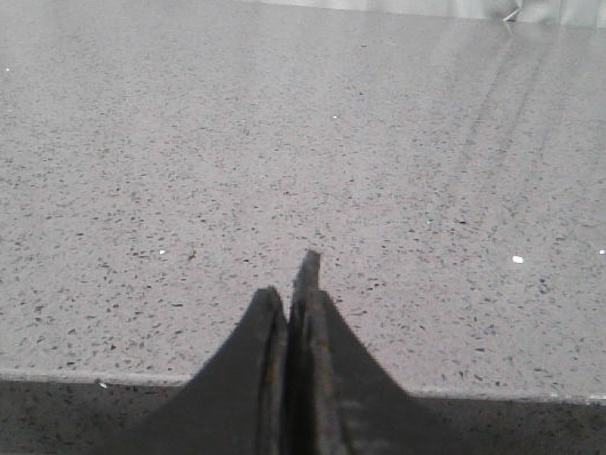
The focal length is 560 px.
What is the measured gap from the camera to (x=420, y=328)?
216 millimetres

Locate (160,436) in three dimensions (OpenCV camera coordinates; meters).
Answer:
(-0.016, 0.024, 0.065)

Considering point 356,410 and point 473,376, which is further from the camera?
point 473,376

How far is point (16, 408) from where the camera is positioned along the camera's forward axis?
7.38 inches

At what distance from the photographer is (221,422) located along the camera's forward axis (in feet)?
0.226

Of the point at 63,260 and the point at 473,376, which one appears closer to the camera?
the point at 473,376

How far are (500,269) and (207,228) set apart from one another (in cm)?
13.5

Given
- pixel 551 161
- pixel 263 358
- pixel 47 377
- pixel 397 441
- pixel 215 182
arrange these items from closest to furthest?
pixel 397 441
pixel 263 358
pixel 47 377
pixel 215 182
pixel 551 161

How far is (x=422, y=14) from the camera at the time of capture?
74.5 centimetres

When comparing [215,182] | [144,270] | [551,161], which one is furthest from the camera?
[551,161]

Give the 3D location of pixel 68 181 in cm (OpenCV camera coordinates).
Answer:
(-12.2, -2.4, 29.0)

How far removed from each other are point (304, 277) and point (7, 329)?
0.425 ft

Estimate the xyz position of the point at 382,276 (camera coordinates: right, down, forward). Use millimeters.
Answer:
(34, 21, 242)

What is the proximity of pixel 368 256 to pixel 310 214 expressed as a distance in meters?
0.043

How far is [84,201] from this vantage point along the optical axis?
27.5 cm

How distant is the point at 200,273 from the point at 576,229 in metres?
0.192

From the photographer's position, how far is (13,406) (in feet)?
0.614

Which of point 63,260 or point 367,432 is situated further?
point 63,260

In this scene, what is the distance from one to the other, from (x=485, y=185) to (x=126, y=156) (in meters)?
0.207

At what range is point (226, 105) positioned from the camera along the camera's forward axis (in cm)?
40.2

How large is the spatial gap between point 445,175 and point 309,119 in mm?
109

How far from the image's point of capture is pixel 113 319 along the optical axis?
0.207 m

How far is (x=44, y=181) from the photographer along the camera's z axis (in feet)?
0.947
